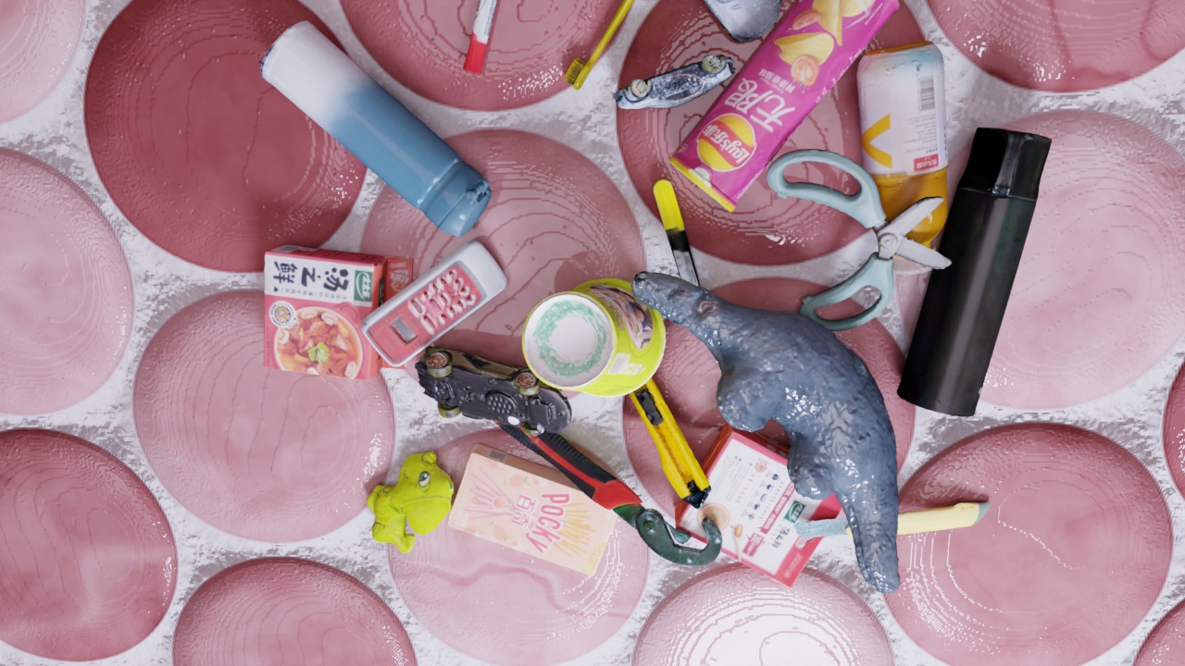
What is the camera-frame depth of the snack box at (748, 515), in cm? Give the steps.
Edge pixels: (704, 469), (821, 539)
Physical size across the view ≈ 13.1 cm
Apparent size = √((821 − 704)² + (539 − 469)²) = 136 px
Focal length ≈ 850 px
Distance from the camera = focal length × physical size / apparent size = 850 × 13.1 / 136 = 81.9 cm
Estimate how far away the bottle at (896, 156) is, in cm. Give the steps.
Edge pixels: (909, 43), (921, 245)
Physical size across the view ≈ 17.1 cm
Apparent size = √((921 − 909)² + (245 − 43)²) = 202 px
Distance from the camera = focal length × physical size / apparent size = 850 × 17.1 / 202 = 72.0 cm
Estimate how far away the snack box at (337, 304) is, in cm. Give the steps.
Edge pixels: (264, 280), (411, 280)
Physical size across the view ≈ 13.8 cm
Apparent size = 411 − 264 = 147 px
Distance from the camera = focal length × physical size / apparent size = 850 × 13.8 / 147 = 79.8 cm
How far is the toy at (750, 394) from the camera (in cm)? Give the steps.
Edge pixels: (634, 276), (899, 574)
Physical size across the view ≈ 35.1 cm
Apparent size = √((899 − 634)² + (574 − 276)²) = 399 px
Distance from the camera = focal length × physical size / apparent size = 850 × 35.1 / 399 = 74.8 cm
